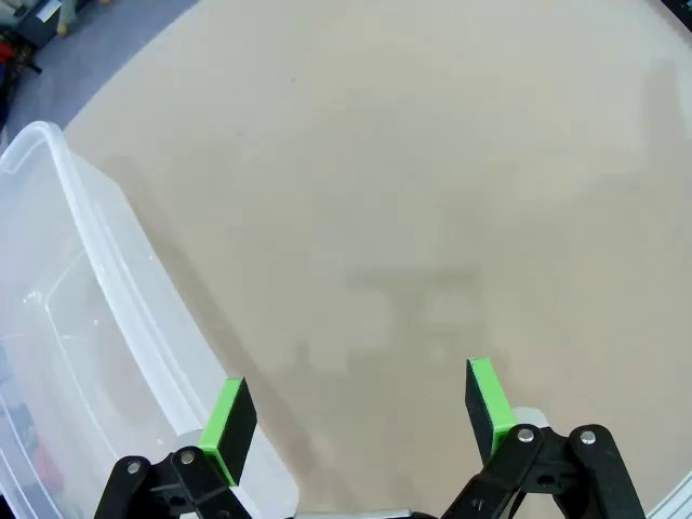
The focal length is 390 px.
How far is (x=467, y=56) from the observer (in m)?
0.26

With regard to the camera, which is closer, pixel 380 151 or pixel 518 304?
pixel 518 304

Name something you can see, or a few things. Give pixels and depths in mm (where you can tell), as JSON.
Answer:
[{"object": "clear rounded plastic tub", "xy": [76, 325]}, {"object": "beige tabletop", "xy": [433, 162], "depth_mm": 255}]

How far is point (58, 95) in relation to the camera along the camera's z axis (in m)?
1.29

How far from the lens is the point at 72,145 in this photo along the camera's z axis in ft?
1.03

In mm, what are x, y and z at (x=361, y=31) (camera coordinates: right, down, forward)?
(12, -188, 277)

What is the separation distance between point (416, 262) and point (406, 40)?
0.17m

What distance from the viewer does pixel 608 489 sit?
7.0 cm

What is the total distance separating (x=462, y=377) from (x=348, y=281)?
0.317 ft

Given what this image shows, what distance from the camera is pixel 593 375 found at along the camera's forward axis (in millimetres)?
220

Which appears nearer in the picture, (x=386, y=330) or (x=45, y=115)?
(x=386, y=330)

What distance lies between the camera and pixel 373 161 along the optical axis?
262mm

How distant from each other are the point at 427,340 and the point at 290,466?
0.13 m

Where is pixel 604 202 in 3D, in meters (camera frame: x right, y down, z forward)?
(0.182, -0.044, 0.232)

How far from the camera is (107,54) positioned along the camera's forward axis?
126.0cm

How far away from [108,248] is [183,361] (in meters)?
0.07

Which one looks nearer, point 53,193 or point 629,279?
point 629,279

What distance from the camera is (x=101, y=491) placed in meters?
0.27
